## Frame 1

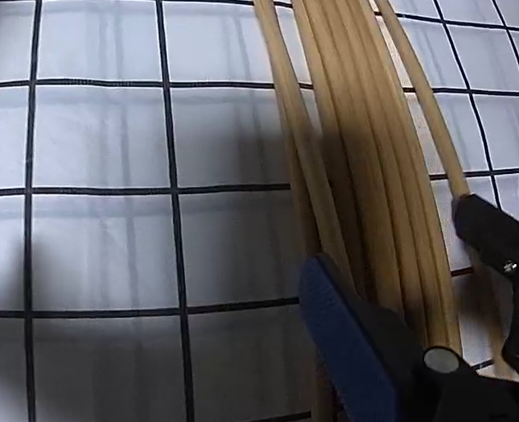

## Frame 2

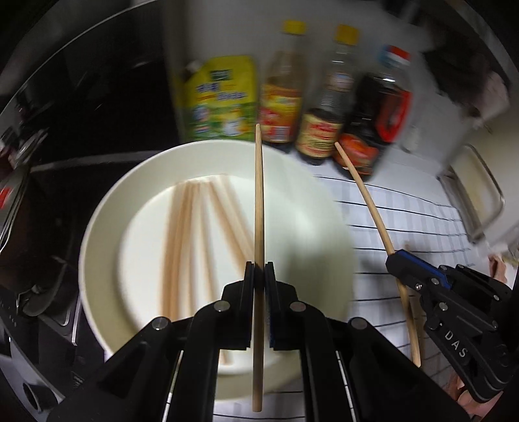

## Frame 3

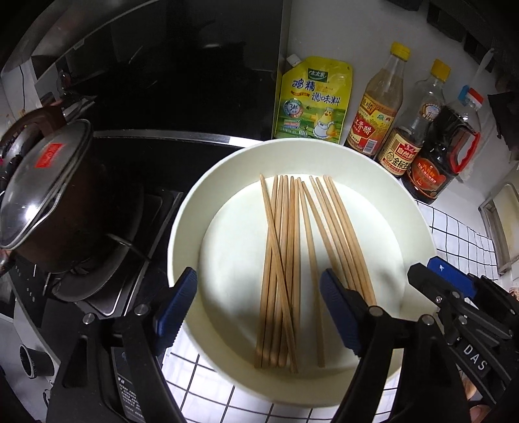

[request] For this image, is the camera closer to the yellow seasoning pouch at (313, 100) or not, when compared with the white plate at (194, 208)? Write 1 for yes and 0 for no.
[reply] 0
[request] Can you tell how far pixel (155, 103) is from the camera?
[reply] 30.8 cm
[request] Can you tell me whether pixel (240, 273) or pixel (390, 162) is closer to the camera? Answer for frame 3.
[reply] pixel (240, 273)
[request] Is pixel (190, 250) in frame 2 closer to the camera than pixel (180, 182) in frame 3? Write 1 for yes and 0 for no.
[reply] 1
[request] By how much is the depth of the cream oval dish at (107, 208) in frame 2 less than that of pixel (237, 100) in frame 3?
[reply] 9.0 cm
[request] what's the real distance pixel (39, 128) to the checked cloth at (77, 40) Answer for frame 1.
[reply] 3.7 cm
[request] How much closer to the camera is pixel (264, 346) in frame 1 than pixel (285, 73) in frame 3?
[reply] 11.7 cm
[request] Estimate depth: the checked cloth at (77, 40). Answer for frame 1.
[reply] 15.9 cm
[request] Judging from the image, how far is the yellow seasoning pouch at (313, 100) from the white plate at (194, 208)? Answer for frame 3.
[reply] 27.5 cm
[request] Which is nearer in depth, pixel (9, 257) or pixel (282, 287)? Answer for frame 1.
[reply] pixel (9, 257)
